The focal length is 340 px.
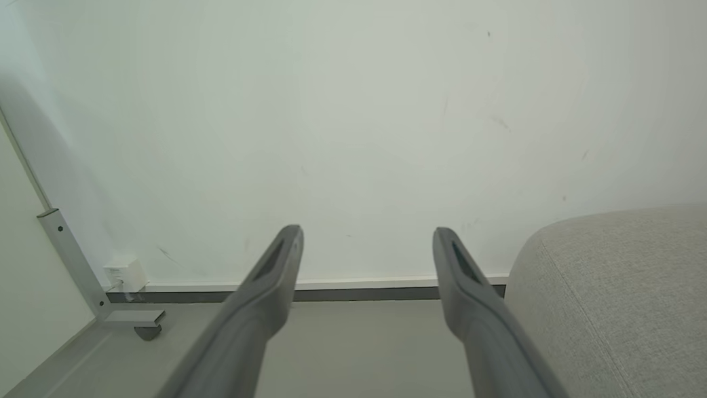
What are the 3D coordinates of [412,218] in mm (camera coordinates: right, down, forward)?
(132, 45, 757)

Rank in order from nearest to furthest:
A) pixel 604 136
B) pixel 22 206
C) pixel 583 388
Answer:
pixel 583 388 < pixel 604 136 < pixel 22 206

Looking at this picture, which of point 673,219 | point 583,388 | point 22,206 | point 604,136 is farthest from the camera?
point 22,206

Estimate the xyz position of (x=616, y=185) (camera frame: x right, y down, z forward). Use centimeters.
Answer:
(52.9, -2.8, 63.7)

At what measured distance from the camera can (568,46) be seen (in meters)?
0.565

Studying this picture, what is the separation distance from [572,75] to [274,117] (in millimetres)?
584

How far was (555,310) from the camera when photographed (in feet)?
1.152

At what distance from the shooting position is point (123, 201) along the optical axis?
90.6 cm

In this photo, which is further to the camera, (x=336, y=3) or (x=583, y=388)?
(x=336, y=3)

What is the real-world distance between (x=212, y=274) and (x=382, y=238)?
0.504 m

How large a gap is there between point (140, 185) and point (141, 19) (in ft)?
1.277

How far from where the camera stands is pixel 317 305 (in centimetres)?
89.7

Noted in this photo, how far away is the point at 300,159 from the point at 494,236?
18.47 inches

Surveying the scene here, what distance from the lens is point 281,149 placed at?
75.5 cm

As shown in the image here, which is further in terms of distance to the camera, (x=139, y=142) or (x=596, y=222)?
(x=139, y=142)

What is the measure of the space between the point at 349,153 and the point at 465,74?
276mm

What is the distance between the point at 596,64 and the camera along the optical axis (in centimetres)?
56.6

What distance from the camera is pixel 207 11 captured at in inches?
26.46

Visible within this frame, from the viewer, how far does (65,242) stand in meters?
0.801

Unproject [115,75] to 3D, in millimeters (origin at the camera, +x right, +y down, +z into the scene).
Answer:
(-531, -273, 766)

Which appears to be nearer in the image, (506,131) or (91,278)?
(506,131)

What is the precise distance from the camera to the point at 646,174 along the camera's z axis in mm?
615

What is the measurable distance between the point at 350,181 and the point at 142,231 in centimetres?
61.2
